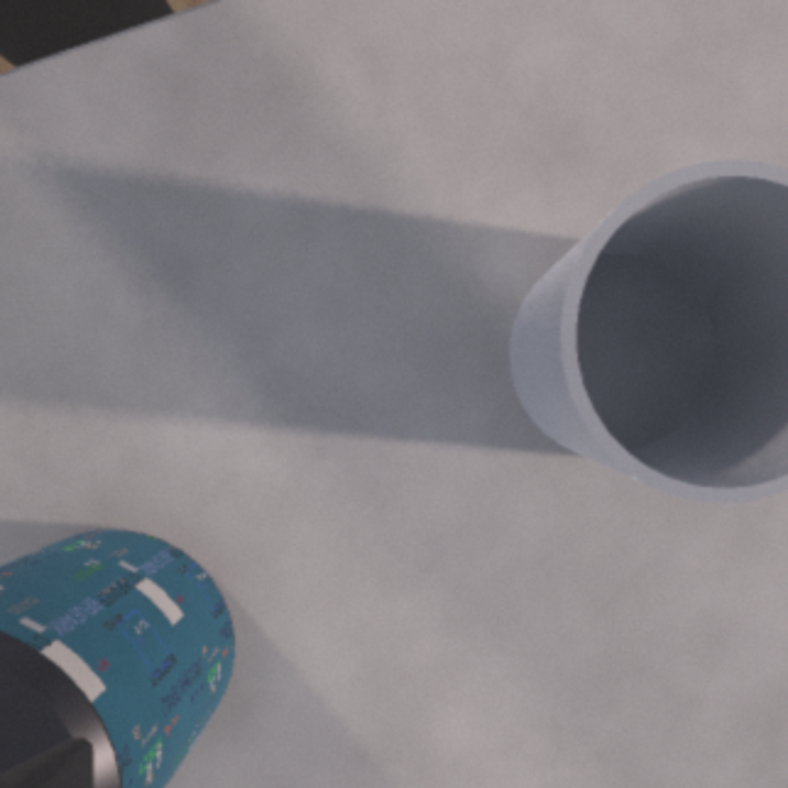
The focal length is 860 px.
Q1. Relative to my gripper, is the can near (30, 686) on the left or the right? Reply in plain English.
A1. For the can near (30, 686), it's left.

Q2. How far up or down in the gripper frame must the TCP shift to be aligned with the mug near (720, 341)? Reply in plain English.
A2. Roughly 0.062 meters up.

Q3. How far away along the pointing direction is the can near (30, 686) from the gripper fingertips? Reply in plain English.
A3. That'd be 0.060 meters.

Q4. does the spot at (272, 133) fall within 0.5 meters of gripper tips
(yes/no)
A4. Yes.

